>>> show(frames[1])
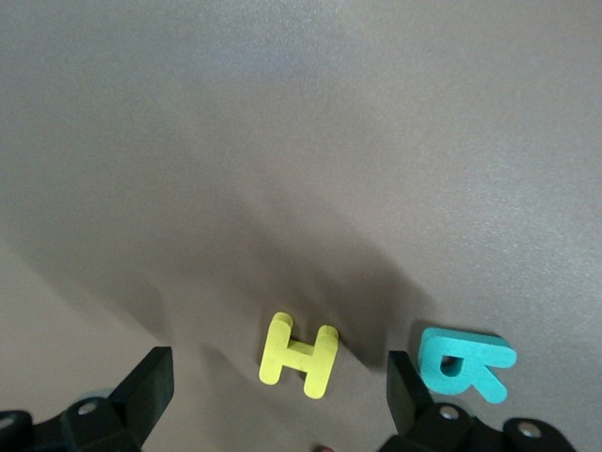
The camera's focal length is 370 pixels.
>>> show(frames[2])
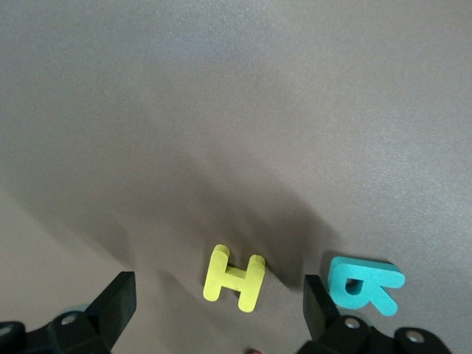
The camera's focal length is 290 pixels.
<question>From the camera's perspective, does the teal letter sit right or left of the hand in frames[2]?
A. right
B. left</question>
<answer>A.</answer>
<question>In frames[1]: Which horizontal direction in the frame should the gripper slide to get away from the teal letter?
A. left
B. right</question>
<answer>A.</answer>
